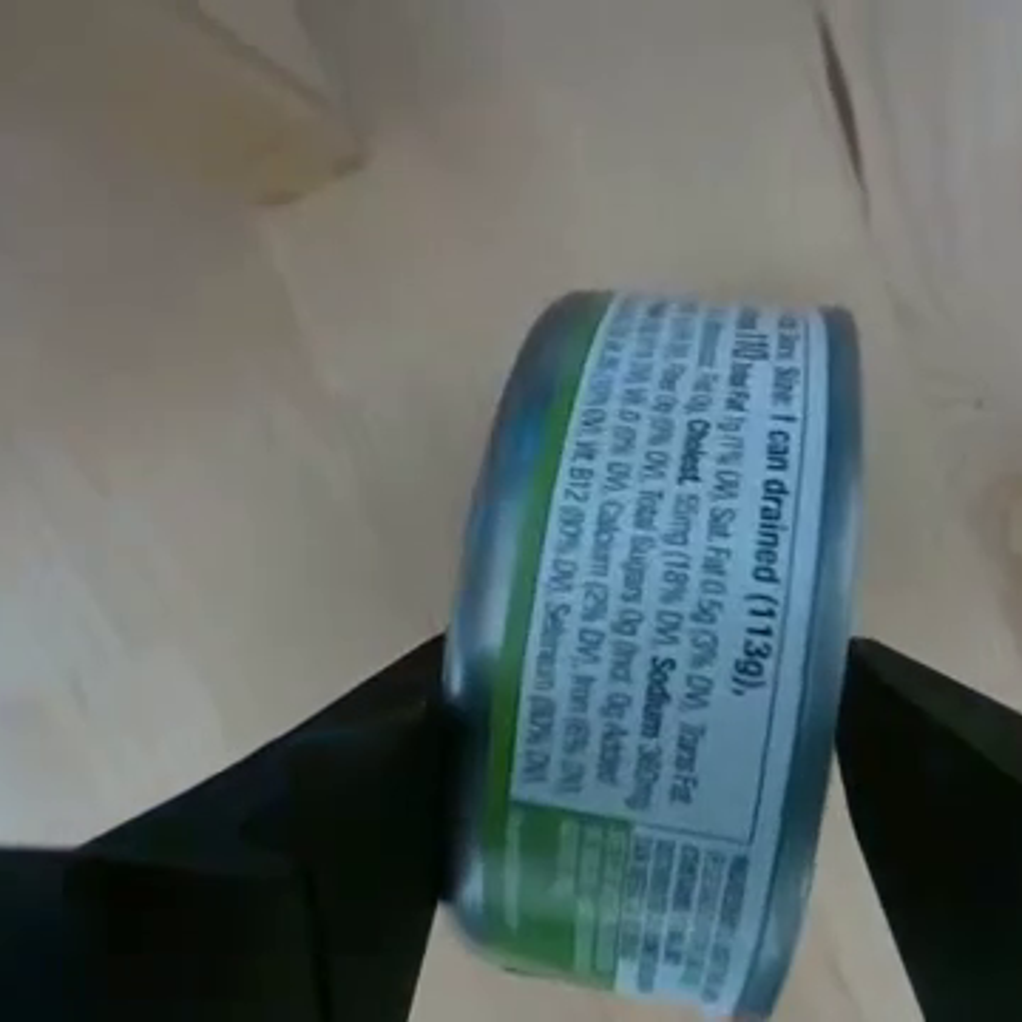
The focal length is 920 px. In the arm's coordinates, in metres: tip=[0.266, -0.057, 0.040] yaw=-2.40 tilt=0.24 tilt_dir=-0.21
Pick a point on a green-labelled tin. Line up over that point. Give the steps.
Green-labelled tin: pixel (654, 640)
Spot straight below the gripper: (654, 681)
Error right in the image ≈ 0.001 m
Error up in the image ≈ 0.013 m
Image right, in the arm's axes = (cos(yaw), sin(yaw)) = (cos(-2.40), sin(-2.40)) = (-0.737, -0.675)
Image up, in the arm's axes = (-sin(yaw), cos(yaw)) = (0.675, -0.737)
Move = error right * image right + error up * image up = 0.001 * (-0.737, -0.675) + 0.013 * (0.675, -0.737) = (0.008, -0.010) m
New position = tip + move = (0.266, -0.057) + (0.008, -0.010) = (0.274, -0.067) m
Length of the move = sqrt(0.008^2 + (-0.010)^2) = 0.013 m
Lined up to begin with (within 0.02 m)? 0.013 < 0.02, so yes
